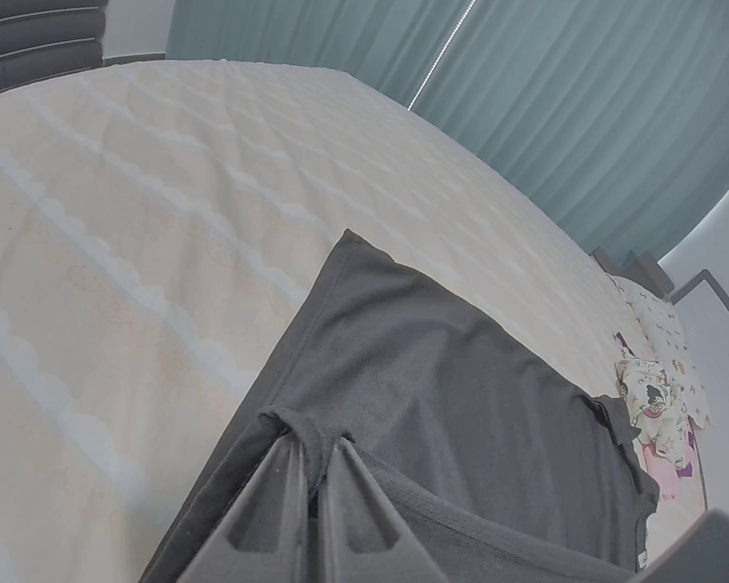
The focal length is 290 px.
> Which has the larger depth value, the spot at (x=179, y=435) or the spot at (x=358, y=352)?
spot at (x=358, y=352)
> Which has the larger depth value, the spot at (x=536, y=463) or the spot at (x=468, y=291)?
spot at (x=468, y=291)
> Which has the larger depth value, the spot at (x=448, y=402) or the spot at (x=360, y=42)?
spot at (x=360, y=42)
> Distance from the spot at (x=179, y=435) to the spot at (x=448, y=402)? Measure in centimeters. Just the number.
17.6
